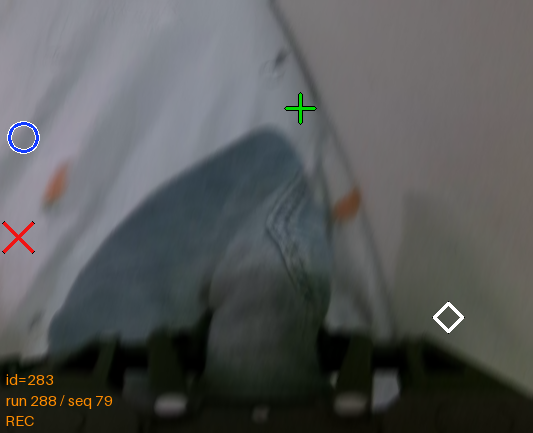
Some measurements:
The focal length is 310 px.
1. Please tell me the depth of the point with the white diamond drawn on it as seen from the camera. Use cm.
27.0
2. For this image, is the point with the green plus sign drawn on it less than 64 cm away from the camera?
Yes
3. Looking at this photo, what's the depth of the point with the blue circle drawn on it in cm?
27.3
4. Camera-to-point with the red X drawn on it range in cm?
29.0
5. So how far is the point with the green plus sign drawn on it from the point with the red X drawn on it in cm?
37.9
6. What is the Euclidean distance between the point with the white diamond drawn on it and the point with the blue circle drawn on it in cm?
52.8
